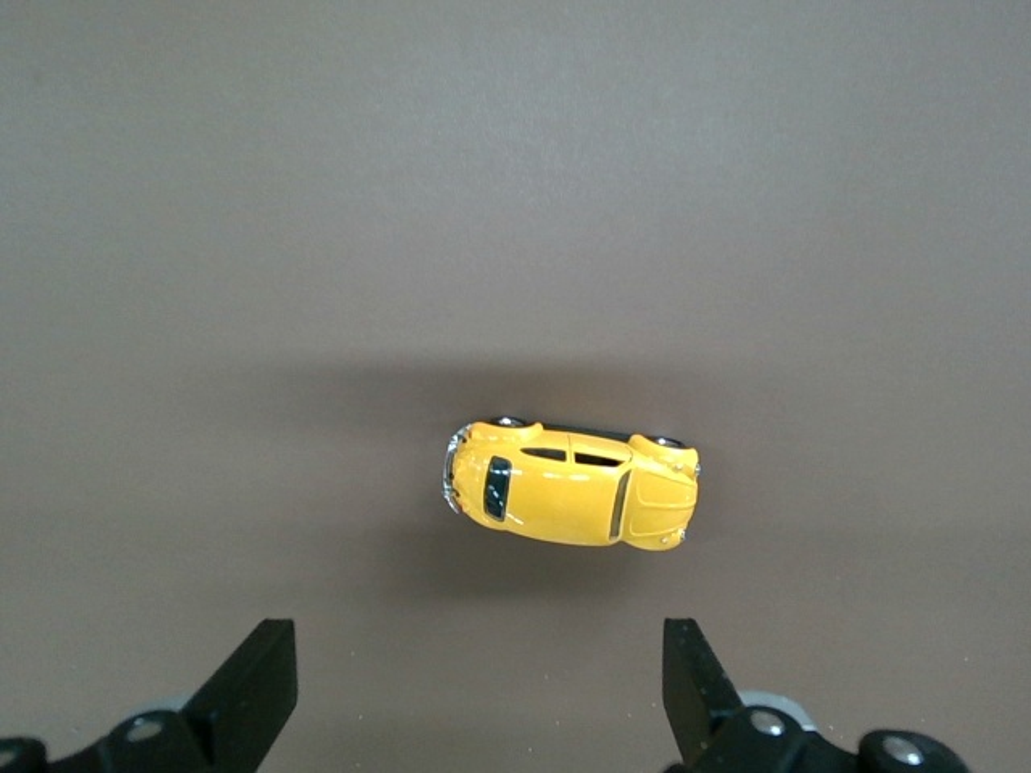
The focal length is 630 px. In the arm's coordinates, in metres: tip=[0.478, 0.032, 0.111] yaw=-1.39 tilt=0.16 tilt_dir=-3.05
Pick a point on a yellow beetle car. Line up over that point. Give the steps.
Yellow beetle car: at (542, 482)
Where the gripper would land: (497, 494)
Offset right in the image ≈ 0.018 m
Offset up in the image ≈ 0.006 m
Image right, in the arm's axes = (cos(yaw), sin(yaw)) = (cos(-1.39), sin(-1.39)) = (0.180, -0.984)
Image up, in the arm's axes = (-sin(yaw), cos(yaw)) = (0.984, 0.180)
Move = offset right × image right + offset up × image up = 0.018 × (0.180, -0.984) + 0.006 × (0.984, 0.180) = (0.009, -0.017) m
New position = tip + move = (0.478, 0.032) + (0.009, -0.017) = (0.487, 0.015) m
Length of the move = √(0.009² + (-0.017)²) = 0.019 m
Lined up to begin with (within 0.02 m)? 0.019 < 0.02, so yes
